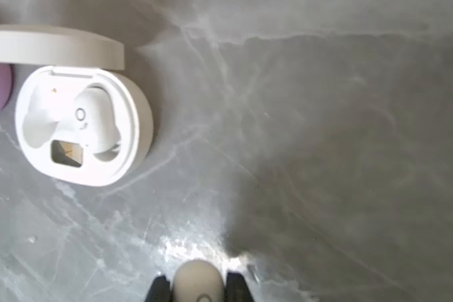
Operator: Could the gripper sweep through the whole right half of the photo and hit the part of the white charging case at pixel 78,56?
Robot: no
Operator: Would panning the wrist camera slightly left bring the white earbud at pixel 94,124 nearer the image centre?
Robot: yes
